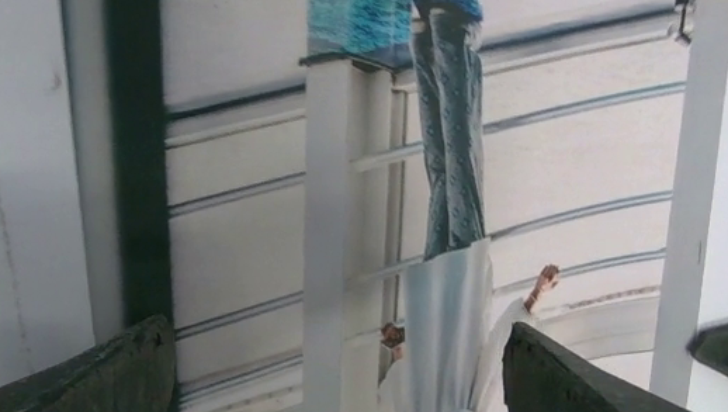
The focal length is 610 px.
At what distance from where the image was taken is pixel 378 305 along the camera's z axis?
0.19m

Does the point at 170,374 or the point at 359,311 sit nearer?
the point at 170,374

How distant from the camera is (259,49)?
15.6cm

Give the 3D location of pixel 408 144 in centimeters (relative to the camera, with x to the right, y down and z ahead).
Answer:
(1.4, -1.9, 18.8)

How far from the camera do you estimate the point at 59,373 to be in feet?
0.33

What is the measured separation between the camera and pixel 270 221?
16.6 cm

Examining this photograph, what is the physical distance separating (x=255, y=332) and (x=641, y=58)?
17.8 cm

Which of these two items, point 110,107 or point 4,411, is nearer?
point 4,411

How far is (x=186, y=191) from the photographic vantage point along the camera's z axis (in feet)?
0.50

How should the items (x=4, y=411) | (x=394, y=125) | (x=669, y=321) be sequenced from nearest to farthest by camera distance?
(x=4, y=411), (x=394, y=125), (x=669, y=321)

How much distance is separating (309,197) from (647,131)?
0.15 m

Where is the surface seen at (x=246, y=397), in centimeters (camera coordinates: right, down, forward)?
(-3.4, 5.5, 17.0)

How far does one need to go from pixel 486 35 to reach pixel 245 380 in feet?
0.42

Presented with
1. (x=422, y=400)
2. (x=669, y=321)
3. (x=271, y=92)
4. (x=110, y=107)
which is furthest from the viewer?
(x=669, y=321)

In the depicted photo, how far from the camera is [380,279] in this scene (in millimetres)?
191

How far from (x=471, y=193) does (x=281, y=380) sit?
0.09 meters

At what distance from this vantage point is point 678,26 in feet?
0.79

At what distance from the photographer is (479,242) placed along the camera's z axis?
0.692 feet

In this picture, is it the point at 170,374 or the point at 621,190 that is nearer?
the point at 170,374

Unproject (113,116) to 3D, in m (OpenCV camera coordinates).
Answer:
(-0.057, -0.020, 0.139)

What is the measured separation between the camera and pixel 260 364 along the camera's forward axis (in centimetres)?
17.0

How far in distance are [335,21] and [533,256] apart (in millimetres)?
117

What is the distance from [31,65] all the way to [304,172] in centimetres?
7.0
